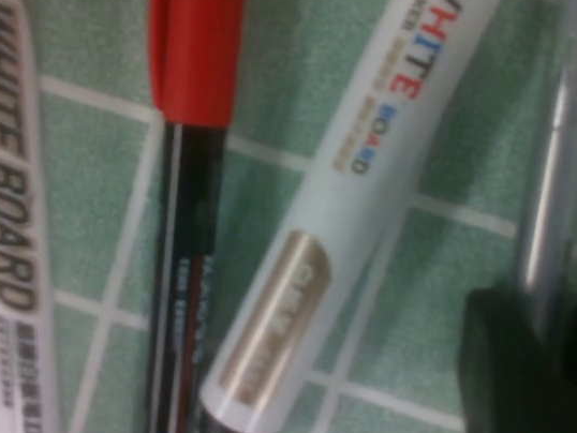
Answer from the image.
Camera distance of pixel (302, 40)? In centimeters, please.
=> From the viewpoint of this photo, pixel (302, 40) is 11.6 centimeters away.
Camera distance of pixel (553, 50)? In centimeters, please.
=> From the viewpoint of this photo, pixel (553, 50) is 11.3 centimeters away.
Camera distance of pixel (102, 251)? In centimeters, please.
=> From the viewpoint of this photo, pixel (102, 251) is 13.1 centimeters away.
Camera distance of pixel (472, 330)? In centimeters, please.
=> From the viewpoint of this photo, pixel (472, 330) is 11.0 centimeters away.
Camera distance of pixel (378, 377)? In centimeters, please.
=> From the viewpoint of this photo, pixel (378, 377) is 13.5 centimeters away.
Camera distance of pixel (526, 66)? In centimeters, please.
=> From the viewpoint of this photo, pixel (526, 66) is 11.5 centimeters away.
